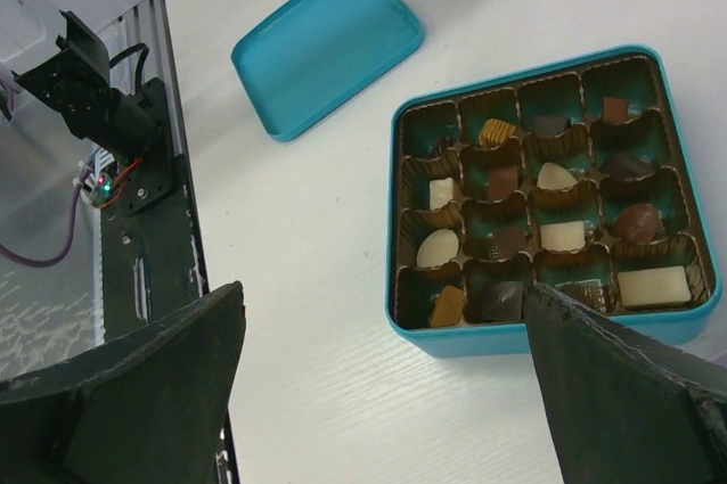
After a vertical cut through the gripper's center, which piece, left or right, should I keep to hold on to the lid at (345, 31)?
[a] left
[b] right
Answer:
[a] left
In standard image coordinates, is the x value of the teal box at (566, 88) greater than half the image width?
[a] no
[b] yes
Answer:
[b] yes
